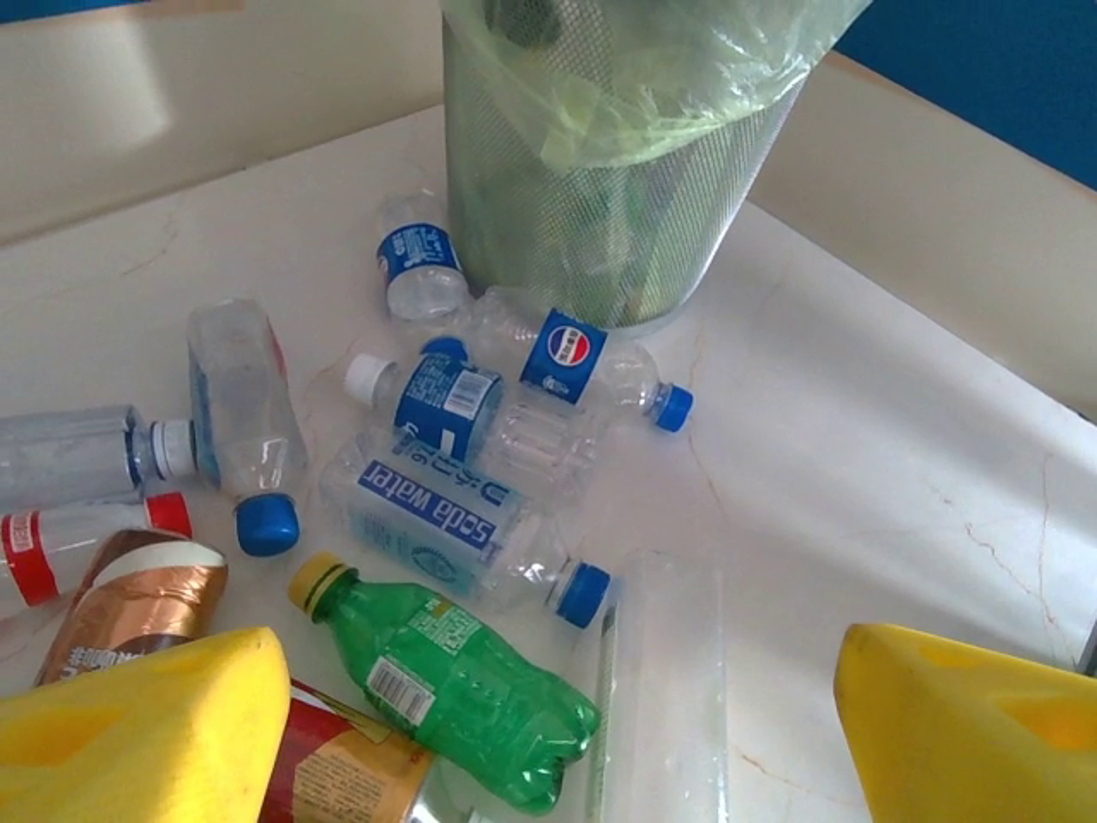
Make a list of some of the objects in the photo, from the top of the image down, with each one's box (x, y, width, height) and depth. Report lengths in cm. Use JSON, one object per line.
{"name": "mesh trash can", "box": [442, 0, 425, 327], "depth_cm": 36.9}
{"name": "clear plastic bottle", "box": [377, 190, 93, 143], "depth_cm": 45.8}
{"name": "clear plastic bottle", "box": [461, 286, 231, 146], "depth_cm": 44.3}
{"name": "clear plastic bottle", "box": [187, 300, 120, 256], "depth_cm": 36.7}
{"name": "clear plastic bottle", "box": [345, 338, 258, 164], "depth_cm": 38.2}
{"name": "clear plastic bottle", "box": [0, 406, 195, 107], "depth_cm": 34.6}
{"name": "clear plastic bottle", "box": [321, 425, 289, 203], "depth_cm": 34.1}
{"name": "clear plastic bottle", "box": [0, 492, 192, 127], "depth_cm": 31.8}
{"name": "brown can", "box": [36, 530, 192, 156], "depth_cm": 29.5}
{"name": "clear plastic container", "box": [586, 552, 144, 271], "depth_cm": 29.9}
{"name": "green plastic bottle", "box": [290, 554, 310, 260], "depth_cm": 29.4}
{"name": "brown can", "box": [259, 681, 211, 142], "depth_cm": 26.8}

